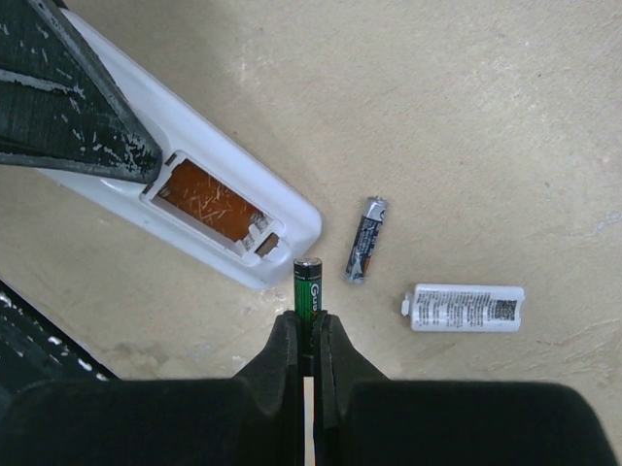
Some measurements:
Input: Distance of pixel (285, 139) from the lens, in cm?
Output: That's 20.2 centimeters.
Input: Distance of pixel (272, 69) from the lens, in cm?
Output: That's 19.7 centimeters.
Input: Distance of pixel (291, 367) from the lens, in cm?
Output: That's 8.9 centimeters.
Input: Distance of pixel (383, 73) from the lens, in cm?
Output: That's 19.4 centimeters.
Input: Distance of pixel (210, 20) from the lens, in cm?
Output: That's 19.5 centimeters.
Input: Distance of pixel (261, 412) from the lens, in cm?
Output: That's 4.3 centimeters.
